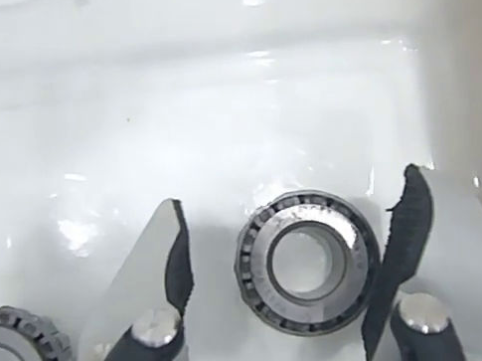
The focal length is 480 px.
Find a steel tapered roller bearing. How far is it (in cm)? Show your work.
Pixel: (308, 270)
Endpoints: (286, 333), (323, 193)
Size in the image = sqrt((323 - 286)**2 + (333 - 193)**2) = 145 px
True size ~ 3.8 cm
Depth = focal length * true size / size in the image = 480 * 3.8 / 145 = 12.6 cm
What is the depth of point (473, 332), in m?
0.087
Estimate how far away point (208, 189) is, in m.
0.140
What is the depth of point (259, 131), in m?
0.141
